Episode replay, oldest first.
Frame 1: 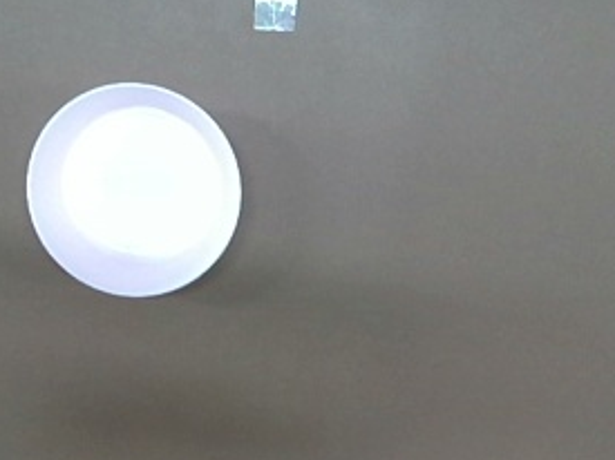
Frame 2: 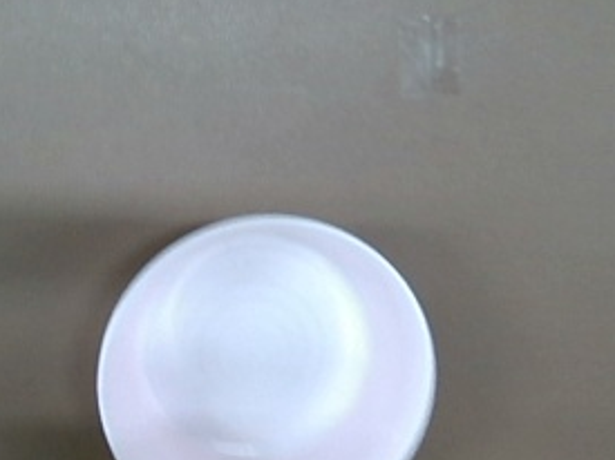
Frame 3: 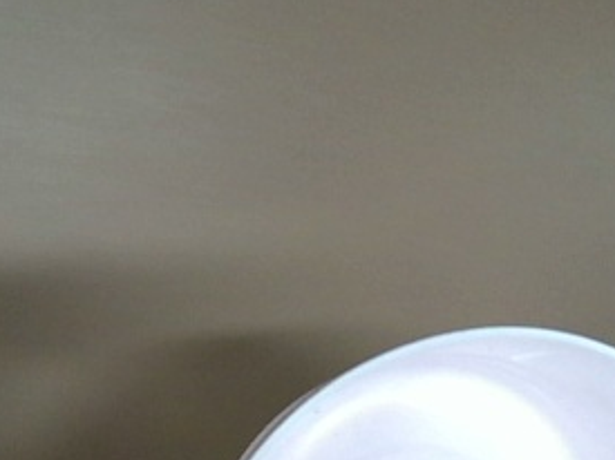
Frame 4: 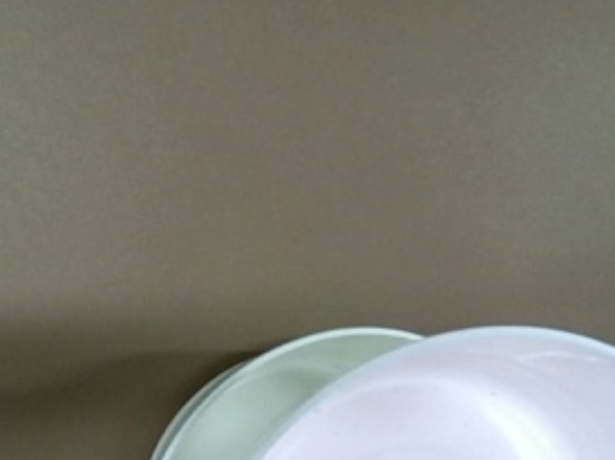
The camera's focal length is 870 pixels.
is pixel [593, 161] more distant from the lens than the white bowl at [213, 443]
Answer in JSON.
{"answer": true}
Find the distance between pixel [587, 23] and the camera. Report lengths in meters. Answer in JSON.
{"answer_m": 0.297}
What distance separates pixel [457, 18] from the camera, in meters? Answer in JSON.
{"answer_m": 0.278}
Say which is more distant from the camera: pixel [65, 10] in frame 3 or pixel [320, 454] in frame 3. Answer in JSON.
{"answer": "pixel [65, 10] in frame 3"}
